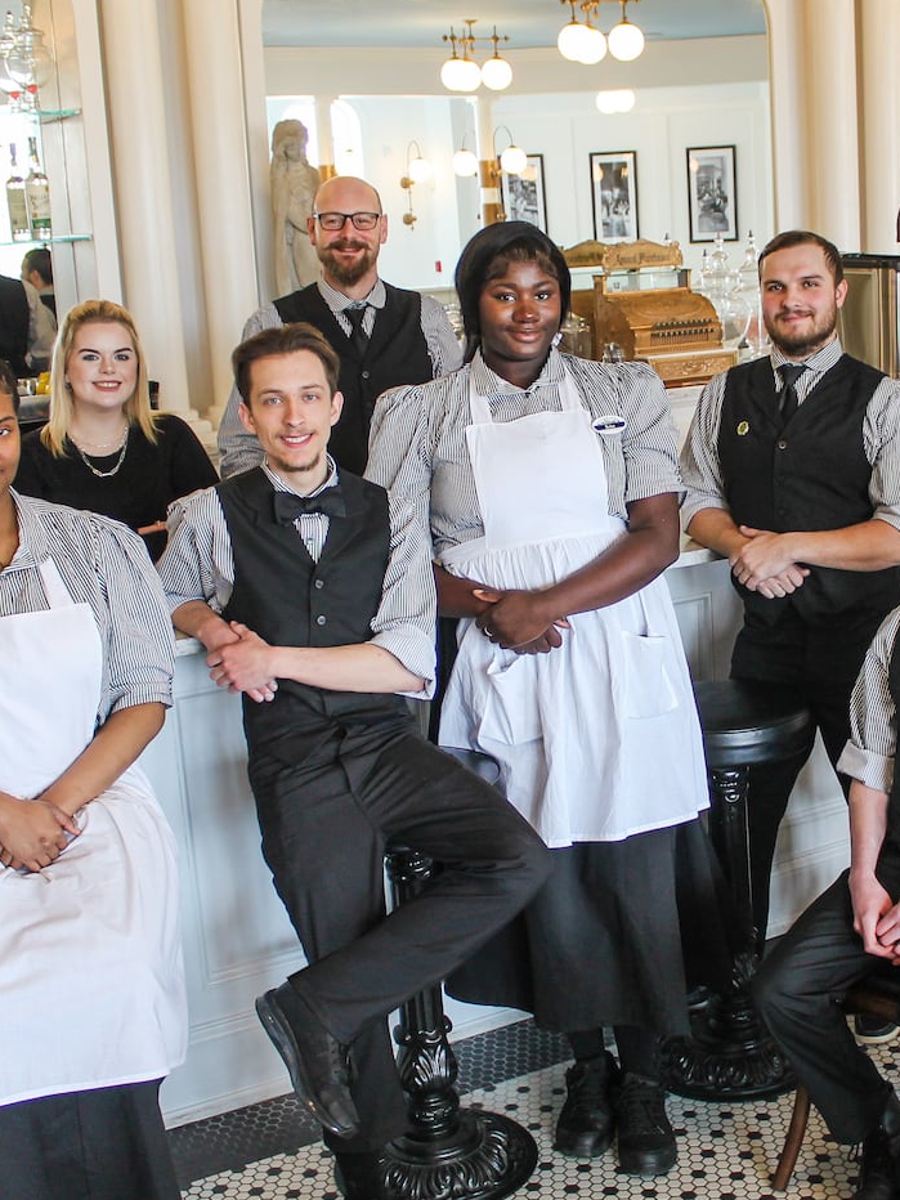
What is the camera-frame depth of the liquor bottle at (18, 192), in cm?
472.3
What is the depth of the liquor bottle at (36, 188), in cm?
474.2
